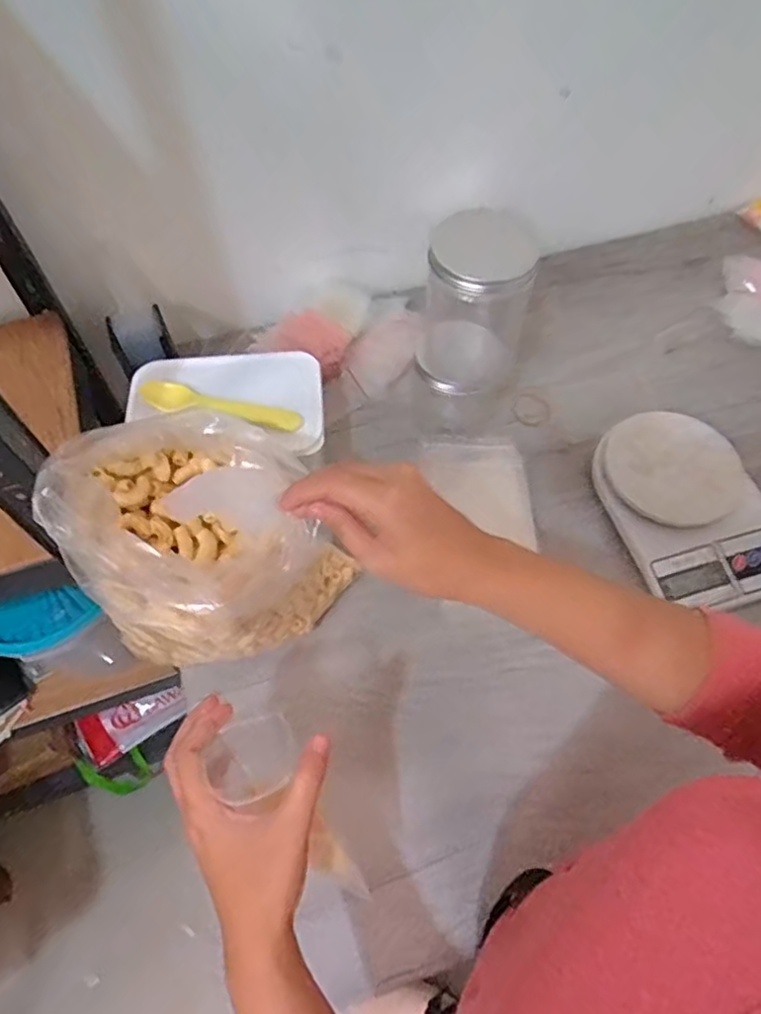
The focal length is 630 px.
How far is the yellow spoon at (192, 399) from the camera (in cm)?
61.5
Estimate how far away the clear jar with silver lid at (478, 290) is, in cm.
59.6
